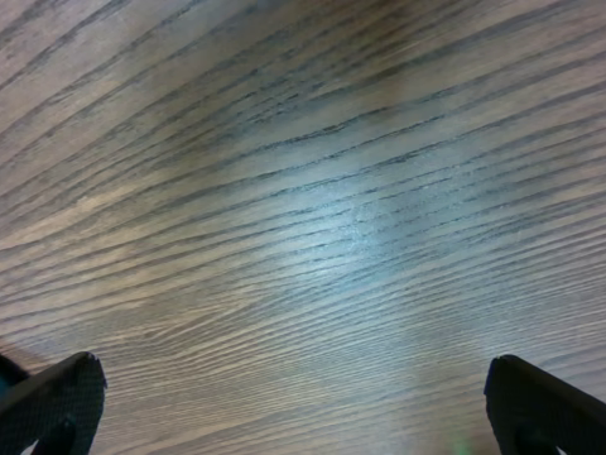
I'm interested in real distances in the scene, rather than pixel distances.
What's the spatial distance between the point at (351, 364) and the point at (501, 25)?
159 mm
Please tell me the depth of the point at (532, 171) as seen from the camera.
It's about 135 mm away.
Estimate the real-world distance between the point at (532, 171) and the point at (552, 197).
Looks like 14 mm.
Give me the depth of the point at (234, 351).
Approximately 203 mm.
